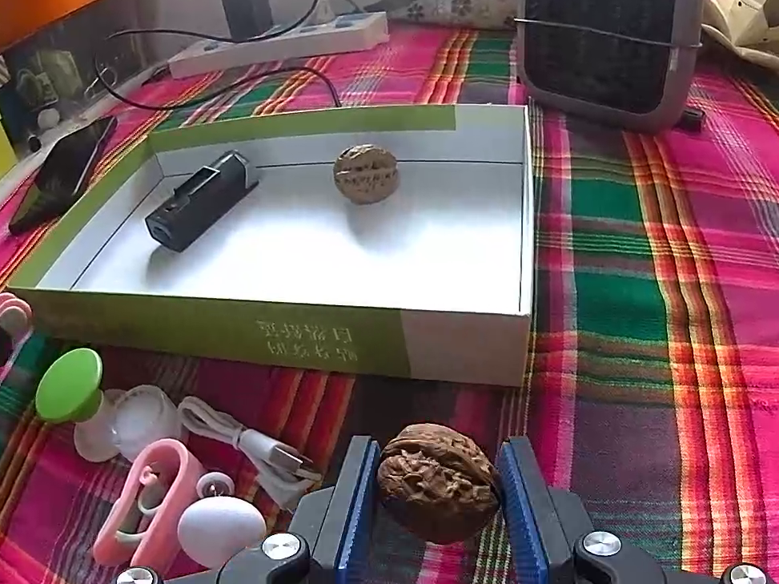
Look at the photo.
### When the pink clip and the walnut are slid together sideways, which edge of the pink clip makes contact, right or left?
right

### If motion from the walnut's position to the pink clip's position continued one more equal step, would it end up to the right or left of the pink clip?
left

